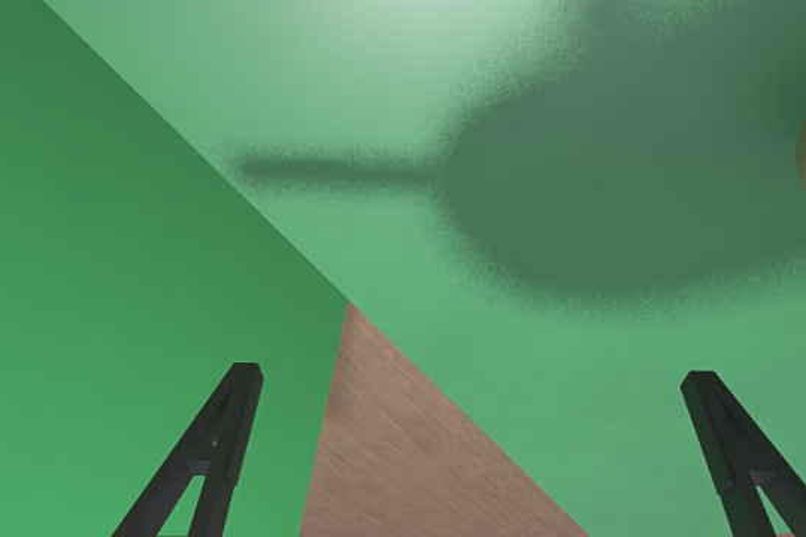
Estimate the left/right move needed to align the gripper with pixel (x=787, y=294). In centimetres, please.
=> 12.5 centimetres right, approximately.
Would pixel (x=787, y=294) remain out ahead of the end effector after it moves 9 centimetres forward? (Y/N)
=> N
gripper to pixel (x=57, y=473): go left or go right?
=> It's left for pixel (x=57, y=473).
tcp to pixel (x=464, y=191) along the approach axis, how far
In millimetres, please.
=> Looks like 78 millimetres.
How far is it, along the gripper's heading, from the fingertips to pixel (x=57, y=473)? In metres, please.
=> Looks like 0.101 metres.
